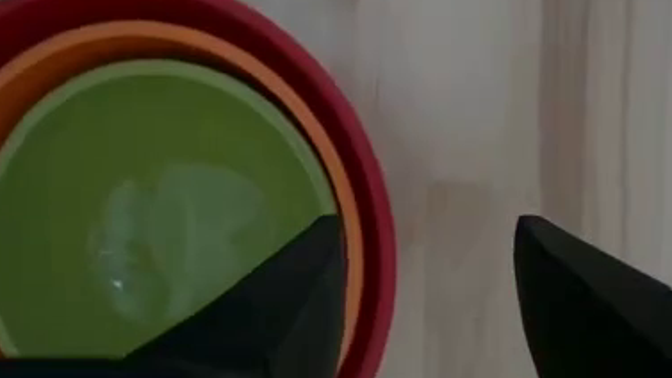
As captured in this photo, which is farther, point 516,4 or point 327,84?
point 516,4

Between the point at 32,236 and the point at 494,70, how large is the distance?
0.274 metres

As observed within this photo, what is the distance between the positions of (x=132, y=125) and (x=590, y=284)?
0.273 meters

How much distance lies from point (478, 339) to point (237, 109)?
203mm

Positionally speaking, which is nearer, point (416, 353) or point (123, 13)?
point (123, 13)

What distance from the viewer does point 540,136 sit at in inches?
13.30

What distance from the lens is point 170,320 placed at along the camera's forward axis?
1.081 ft

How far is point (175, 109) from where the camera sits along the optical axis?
0.300 m

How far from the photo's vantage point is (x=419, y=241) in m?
0.357

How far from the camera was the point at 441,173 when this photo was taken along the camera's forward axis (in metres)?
0.350

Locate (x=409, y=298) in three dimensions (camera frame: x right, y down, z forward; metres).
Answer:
(0.046, 0.068, 0.363)

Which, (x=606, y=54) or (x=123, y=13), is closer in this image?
(x=123, y=13)

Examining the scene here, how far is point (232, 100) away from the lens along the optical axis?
287 mm

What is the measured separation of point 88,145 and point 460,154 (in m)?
0.210

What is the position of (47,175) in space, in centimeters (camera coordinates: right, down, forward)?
(-15.0, -0.8, 30.7)

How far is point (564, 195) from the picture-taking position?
1.113ft

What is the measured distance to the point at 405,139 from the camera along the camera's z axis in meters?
0.352

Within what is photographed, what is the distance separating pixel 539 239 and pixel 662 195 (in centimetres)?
28.8

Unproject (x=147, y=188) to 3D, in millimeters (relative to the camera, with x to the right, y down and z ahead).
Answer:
(-103, -1, 322)

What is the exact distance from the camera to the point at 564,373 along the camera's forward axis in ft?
0.275

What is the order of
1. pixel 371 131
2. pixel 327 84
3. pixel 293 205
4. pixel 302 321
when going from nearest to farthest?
pixel 302 321 < pixel 327 84 < pixel 293 205 < pixel 371 131

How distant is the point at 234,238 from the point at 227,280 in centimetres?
2.4

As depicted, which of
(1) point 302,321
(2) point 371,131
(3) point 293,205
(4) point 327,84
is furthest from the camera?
(2) point 371,131
